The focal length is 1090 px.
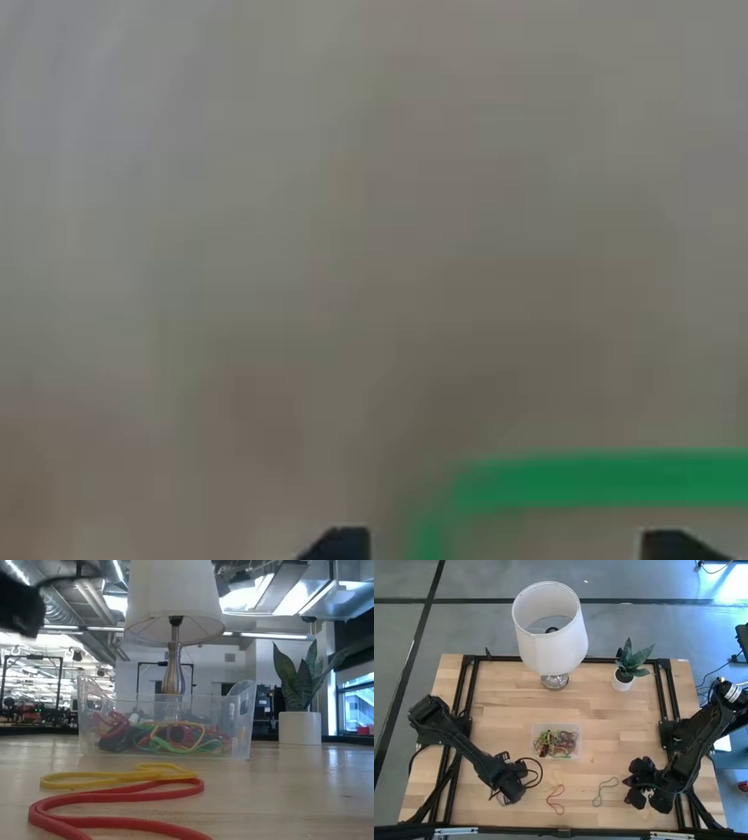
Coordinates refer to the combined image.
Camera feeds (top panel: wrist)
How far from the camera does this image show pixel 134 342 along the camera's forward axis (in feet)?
0.390

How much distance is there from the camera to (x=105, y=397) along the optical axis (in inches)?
4.71

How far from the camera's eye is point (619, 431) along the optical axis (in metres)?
0.120

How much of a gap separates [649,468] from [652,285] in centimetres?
2.1

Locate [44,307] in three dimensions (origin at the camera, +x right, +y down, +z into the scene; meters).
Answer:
(-0.036, 0.003, 0.119)

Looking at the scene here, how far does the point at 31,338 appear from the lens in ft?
0.391

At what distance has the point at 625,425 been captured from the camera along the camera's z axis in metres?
0.120

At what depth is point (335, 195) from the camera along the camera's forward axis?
117 millimetres

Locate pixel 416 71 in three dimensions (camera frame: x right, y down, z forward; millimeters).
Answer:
(4, -22, 116)

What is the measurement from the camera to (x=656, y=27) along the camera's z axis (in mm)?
115

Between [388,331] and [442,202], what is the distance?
0.60 inches

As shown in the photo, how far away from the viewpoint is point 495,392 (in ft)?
0.391

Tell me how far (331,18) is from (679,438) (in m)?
0.059
